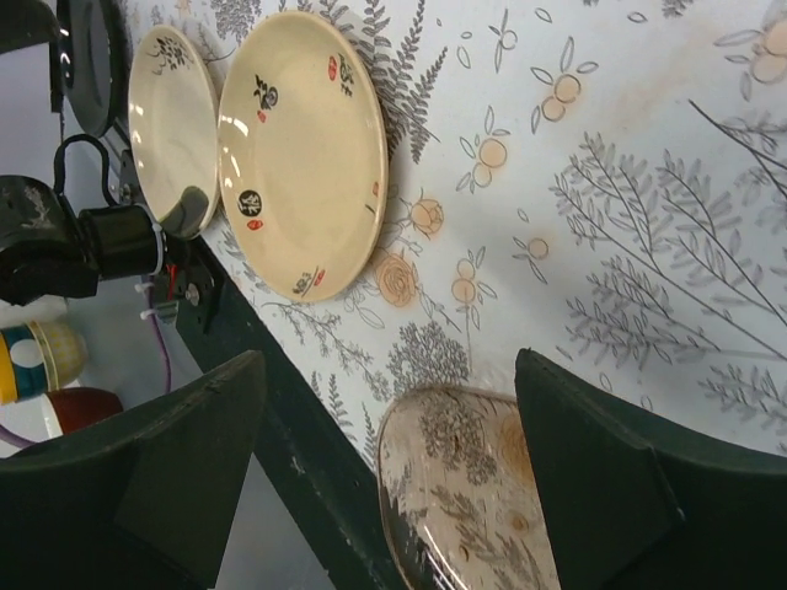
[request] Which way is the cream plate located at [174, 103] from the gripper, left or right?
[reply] Looks like left.
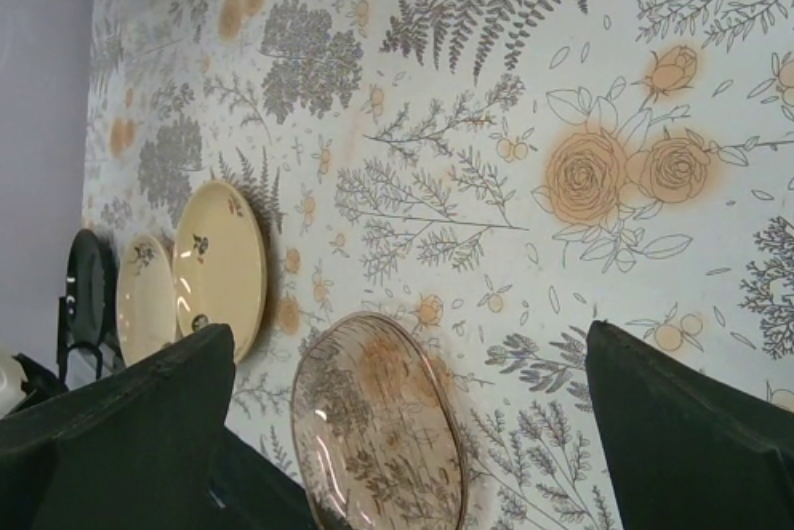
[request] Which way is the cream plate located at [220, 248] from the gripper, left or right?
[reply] Looks like left.
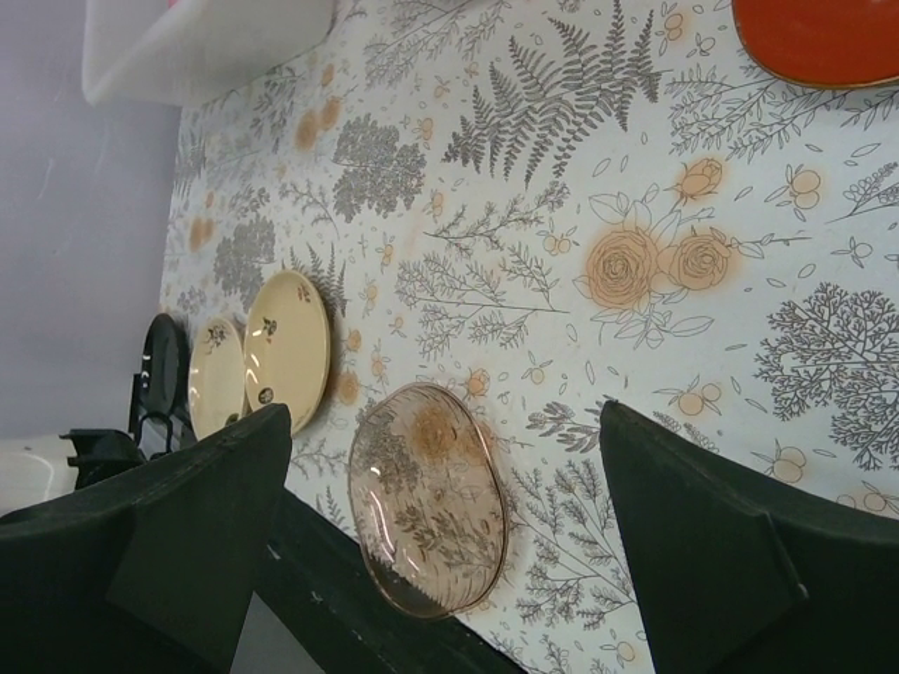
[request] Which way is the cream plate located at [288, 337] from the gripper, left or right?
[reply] Looks like left.
